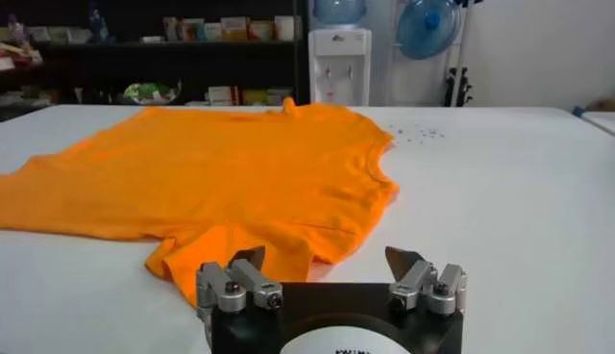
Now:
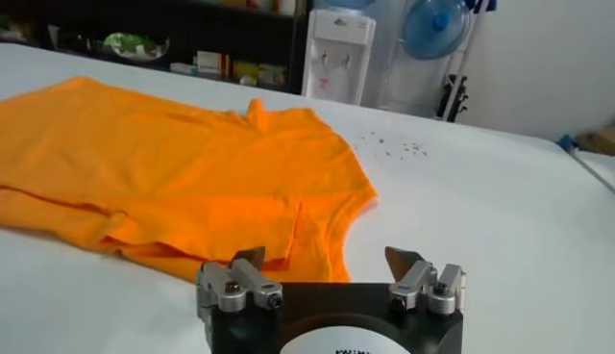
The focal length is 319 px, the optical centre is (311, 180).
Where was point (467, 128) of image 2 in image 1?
[478, 109]
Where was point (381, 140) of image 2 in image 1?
[400, 131]
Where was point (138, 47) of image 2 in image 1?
[155, 93]
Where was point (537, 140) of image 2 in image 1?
[545, 110]
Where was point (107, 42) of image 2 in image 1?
[126, 94]
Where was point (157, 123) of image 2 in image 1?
[202, 146]
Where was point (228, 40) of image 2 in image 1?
[234, 73]
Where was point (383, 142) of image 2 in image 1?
[402, 132]
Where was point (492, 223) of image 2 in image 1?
[514, 181]
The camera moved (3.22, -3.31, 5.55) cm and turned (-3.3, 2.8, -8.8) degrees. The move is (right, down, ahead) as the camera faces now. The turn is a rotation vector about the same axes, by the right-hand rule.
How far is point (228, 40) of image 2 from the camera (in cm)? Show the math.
In image 1: (234, 73)
Lens distortion: small
With the camera's turn undone = (234, 73) rotated by (3.3, -2.8, 8.8) degrees = (235, 39)
Disparity in x = 235 − 228 = 7 px, too small to triangulate
Estimated depth ≈ 183.6 cm
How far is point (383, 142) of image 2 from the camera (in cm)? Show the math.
In image 1: (402, 132)
Lens distortion: small
With the camera's turn undone = (402, 132) rotated by (3.3, -2.8, 8.8) degrees = (394, 127)
Disparity in y = 127 − 142 = -15 px
Pixels from centre = 127 − 180 = -53 px
Depth = (focal length × move down − pixels from centre × move ahead) ÷ disparity = (319 × (-3.31) − (-53) × 5.55) ÷ (-15) = (-1055.89 − (-294.15)) ÷ (-15) = -761.74 ÷ (-15) = 50.8 cm
